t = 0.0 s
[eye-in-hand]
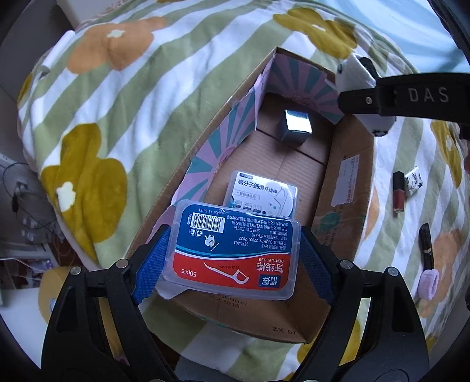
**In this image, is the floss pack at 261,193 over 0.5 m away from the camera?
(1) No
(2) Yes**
(1)

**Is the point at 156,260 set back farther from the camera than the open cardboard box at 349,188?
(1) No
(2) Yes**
(1)

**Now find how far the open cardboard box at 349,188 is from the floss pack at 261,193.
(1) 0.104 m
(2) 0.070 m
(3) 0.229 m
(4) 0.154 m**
(1)

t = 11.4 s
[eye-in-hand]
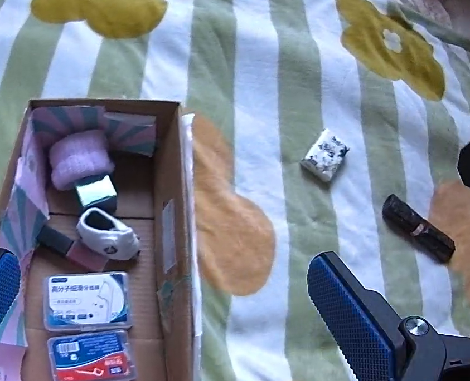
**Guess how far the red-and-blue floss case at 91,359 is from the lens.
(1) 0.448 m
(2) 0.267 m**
(2)

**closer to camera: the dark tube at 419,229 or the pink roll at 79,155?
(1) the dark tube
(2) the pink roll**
(2)

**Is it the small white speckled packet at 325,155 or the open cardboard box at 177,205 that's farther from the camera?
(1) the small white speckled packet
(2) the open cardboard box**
(1)

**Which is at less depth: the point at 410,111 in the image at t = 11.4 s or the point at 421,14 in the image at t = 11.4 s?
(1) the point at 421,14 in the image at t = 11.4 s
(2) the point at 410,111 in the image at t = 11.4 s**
(2)

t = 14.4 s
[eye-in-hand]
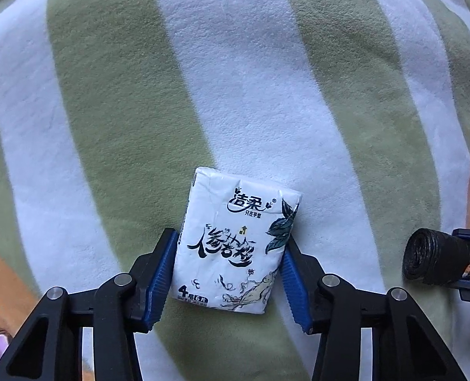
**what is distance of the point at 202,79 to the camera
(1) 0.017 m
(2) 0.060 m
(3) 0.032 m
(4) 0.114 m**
(4)

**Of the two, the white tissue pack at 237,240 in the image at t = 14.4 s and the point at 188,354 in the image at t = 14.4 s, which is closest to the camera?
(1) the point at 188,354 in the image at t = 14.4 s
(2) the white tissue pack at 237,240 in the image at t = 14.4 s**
(2)

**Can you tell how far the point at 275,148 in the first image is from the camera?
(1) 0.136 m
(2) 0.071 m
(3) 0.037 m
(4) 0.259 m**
(4)

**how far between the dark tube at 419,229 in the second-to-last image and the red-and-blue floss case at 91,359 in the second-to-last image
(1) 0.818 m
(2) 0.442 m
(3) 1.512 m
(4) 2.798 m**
(2)

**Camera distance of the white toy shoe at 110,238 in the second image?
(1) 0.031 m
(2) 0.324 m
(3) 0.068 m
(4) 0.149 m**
(2)

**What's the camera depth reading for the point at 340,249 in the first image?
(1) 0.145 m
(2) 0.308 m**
(1)

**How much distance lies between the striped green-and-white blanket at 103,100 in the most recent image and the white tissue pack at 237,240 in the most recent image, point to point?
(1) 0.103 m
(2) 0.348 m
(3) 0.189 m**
(1)

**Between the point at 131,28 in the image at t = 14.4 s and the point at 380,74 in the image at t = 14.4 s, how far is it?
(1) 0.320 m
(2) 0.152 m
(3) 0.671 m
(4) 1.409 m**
(2)

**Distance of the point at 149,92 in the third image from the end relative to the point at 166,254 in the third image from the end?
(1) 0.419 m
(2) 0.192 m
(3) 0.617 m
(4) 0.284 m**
(4)

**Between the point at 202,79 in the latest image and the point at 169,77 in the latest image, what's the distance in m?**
0.017 m

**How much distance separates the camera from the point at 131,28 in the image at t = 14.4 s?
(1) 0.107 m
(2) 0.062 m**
(1)

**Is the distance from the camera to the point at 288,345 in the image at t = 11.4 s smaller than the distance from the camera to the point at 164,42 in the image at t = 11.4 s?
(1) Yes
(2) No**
(1)

